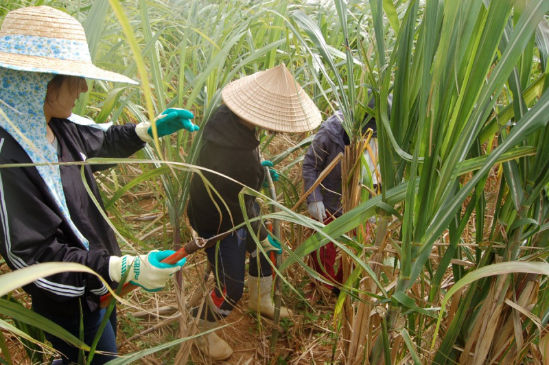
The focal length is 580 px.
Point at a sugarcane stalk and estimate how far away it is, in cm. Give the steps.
Pixel: (276, 264)
Opposite edges: (266, 167), (274, 350)
Apparent size = sqrt((274 - 266)**2 + (350 - 167)**2) = 183 px
True size ~ 83.0 cm
Distance from the camera = focal length * true size / apparent size = 580 * 83.0 / 183 = 263.1 cm
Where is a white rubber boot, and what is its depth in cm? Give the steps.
Pixel: (263, 297)
Opposite edges: (248, 275), (281, 318)
Apparent size = sqrt((281 - 248)**2 + (318 - 275)**2) = 54 px
True size ~ 29.2 cm
Distance from the camera = focal length * true size / apparent size = 580 * 29.2 / 54 = 313.6 cm
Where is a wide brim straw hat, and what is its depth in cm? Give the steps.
Pixel: (272, 101)
Opposite edges: (224, 87), (321, 116)
Apparent size = sqrt((321 - 224)**2 + (116 - 87)**2) = 101 px
True size ~ 42.0 cm
Distance from the camera = focal length * true size / apparent size = 580 * 42.0 / 101 = 241.2 cm
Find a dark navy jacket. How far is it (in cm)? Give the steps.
Pixel: (232, 163)
Opposite edges: (219, 232), (232, 112)
Apparent size = sqrt((232 - 219)**2 + (232 - 112)**2) = 121 px
True size ~ 52.5 cm
Distance from the camera = focal length * true size / apparent size = 580 * 52.5 / 121 = 251.7 cm
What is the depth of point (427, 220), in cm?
151.9
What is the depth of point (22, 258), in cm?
176.9
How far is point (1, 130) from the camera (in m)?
1.777
